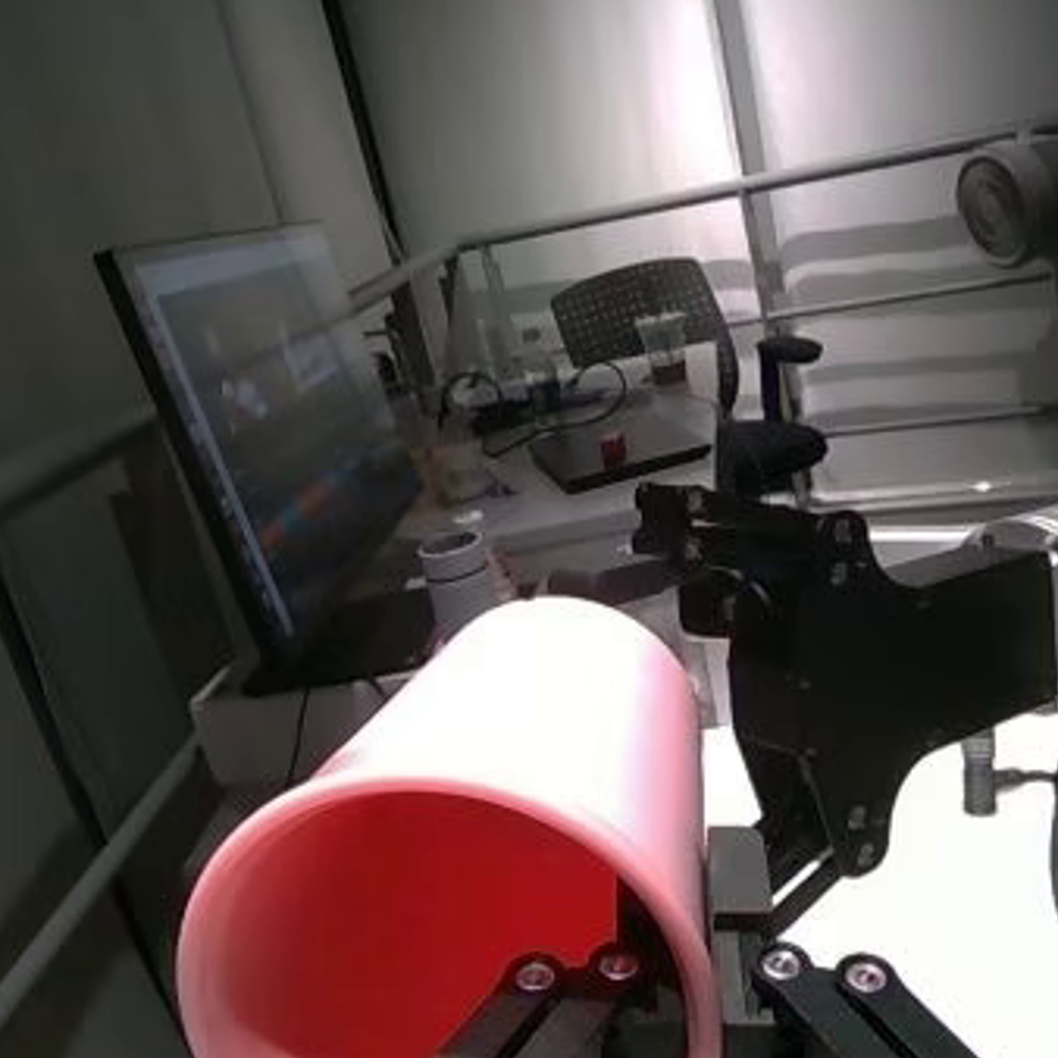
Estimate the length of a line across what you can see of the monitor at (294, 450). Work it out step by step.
True span ≈ 34.8 cm
Edge pixels: (207, 240), (350, 584)
Apparent span = √((350 - 207)² + (584 - 240)²) = 373 px
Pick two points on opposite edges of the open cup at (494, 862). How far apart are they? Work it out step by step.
True span ≈ 6.6 cm
Edge pixels: (182, 922), (698, 823)
Apparent span = √((698 - 182)² + (922 - 823)²) = 525 px
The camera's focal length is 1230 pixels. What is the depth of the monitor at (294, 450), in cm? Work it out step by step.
Distance from the camera = focal length × true span / apparent span = 1230 × 34.8 / 373 = 114.8 cm
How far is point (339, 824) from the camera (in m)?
0.185
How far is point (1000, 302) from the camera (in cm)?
314.4
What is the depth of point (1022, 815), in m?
0.656
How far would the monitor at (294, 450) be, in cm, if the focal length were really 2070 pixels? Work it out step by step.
Distance from the camera = focal length × true span / apparent span = 2070 × 34.8 / 373 = 193.1 cm
